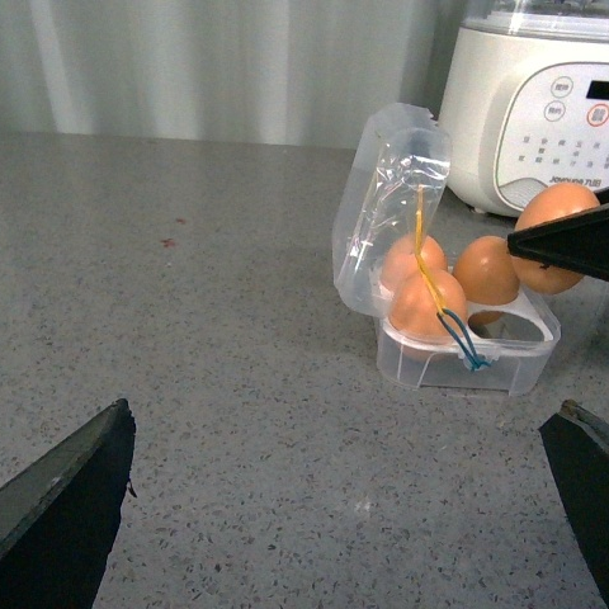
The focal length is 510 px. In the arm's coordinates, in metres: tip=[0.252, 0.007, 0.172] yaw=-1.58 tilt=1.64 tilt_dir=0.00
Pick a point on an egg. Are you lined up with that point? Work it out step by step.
Egg: at (565, 199)
Where the gripper would land if it went straight down: below the image
Gap right in the image ≈ 0.119 m
Gap up in the image ≈ 0.156 m
Image right, in the arm's axes = (cos(yaw), sin(yaw)) = (cos(-1.58), sin(-1.58)) = (-0.009, -1.000)
Image up, in the arm's axes = (-sin(yaw), cos(yaw)) = (1.000, -0.009)
Move = gap right * image right + gap up * image up = 0.119 * (-0.009, -1.000) + 0.156 * (1.000, -0.009) = (0.155, -0.120) m
Target = tip + move = (0.252, 0.007) + (0.155, -0.120) = (0.407, -0.113) m
Length of the move = sqrt(0.155^2 + (-0.120)^2) = 0.196 m
Lined up (within 0.02 m)? 0.196 >= 0.02, so no
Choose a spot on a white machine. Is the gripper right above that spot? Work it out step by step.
White machine: at (567, 91)
Where the gripper would land if it went straight down: below the image
Gap right in the image ≈ 0.216 m
Gap up in the image ≈ 0.372 m
Image right, in the arm's axes = (cos(yaw), sin(yaw)) = (cos(-1.58), sin(-1.58)) = (-0.009, -1.000)
Image up, in the arm's axes = (-sin(yaw), cos(yaw)) = (1.000, -0.009)
Move = gap right * image right + gap up * image up = 0.216 * (-0.009, -1.000) + 0.372 * (1.000, -0.009) = (0.370, -0.219) m
Target = tip + move = (0.252, 0.007) + (0.370, -0.219) = (0.622, -0.212) m
Length of the move = sqrt(0.370^2 + (-0.219)^2) = 0.430 m
Lined up (within 0.02 m)? 0.430 >= 0.02, so no
